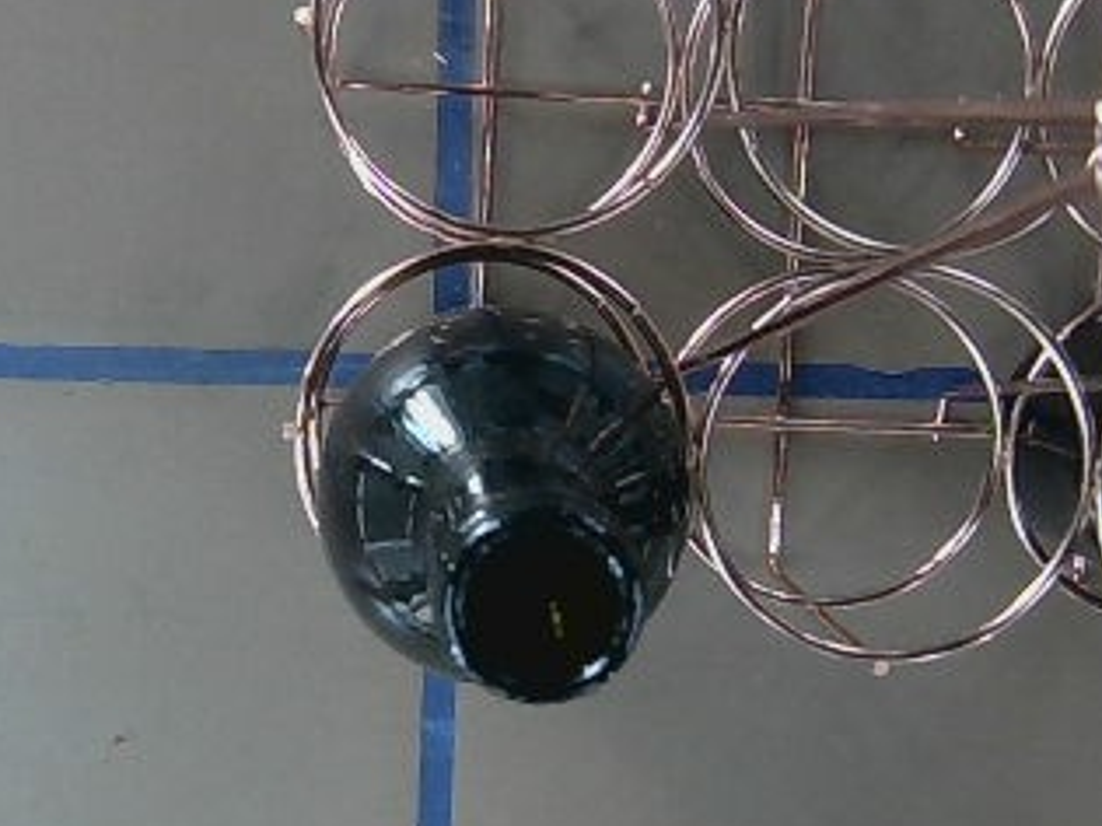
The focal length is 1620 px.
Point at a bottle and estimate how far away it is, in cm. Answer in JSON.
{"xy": [491, 393], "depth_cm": 29.3}
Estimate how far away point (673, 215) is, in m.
0.451
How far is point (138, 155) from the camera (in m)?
0.450
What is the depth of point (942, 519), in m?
0.461
